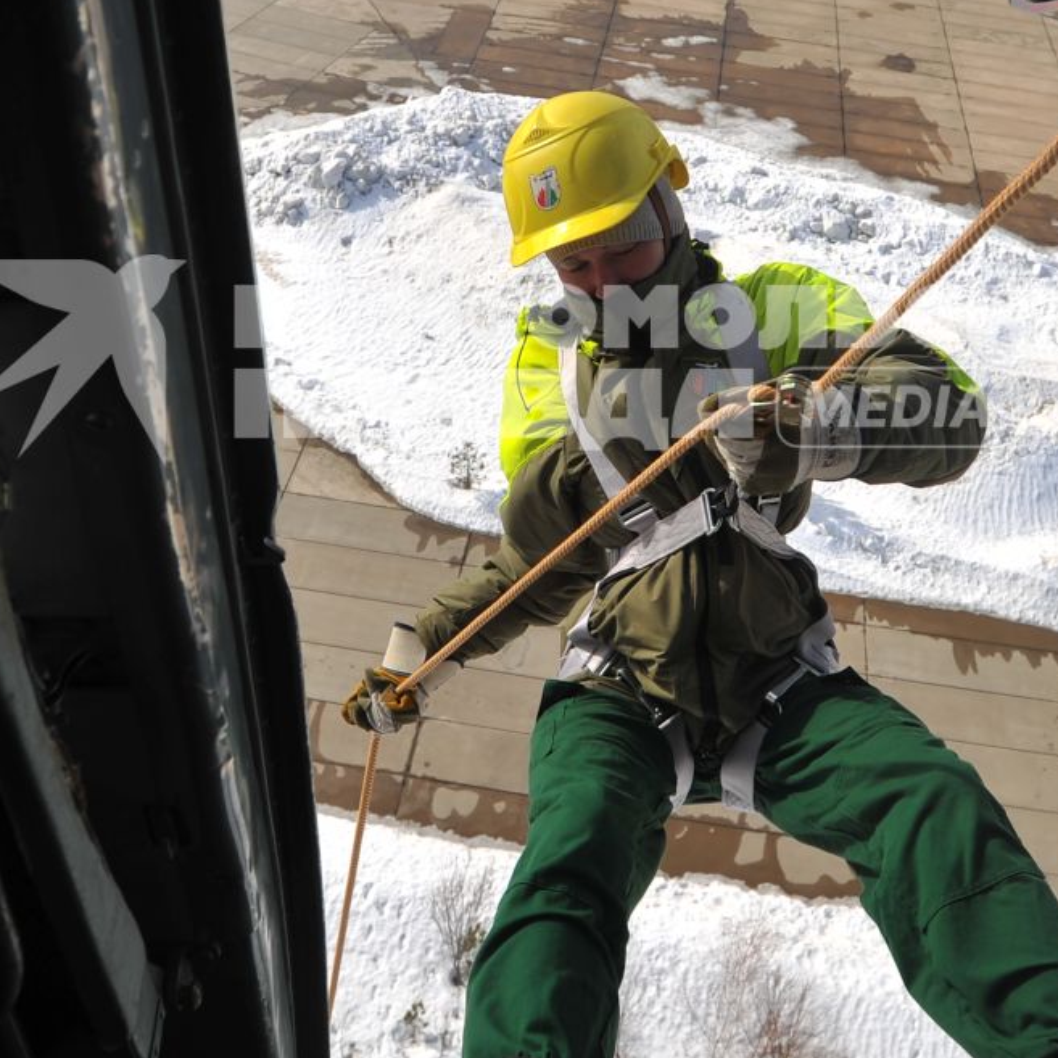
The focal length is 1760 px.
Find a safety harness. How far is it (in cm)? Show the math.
Pixel: (664, 543)
Opposite edges: (583, 345), (731, 804)
Span in the image = √((731 − 583)² + (804 − 345)²) = 482 px
Physical span ≈ 54.0 cm
Distance = focal length × physical span / span in the image = 1760 × 54.0 / 482 = 197.2 cm
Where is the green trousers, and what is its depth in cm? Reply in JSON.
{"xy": [812, 797], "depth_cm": 188.8}
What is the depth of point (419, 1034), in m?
2.119
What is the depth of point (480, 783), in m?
2.526
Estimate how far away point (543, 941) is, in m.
1.729
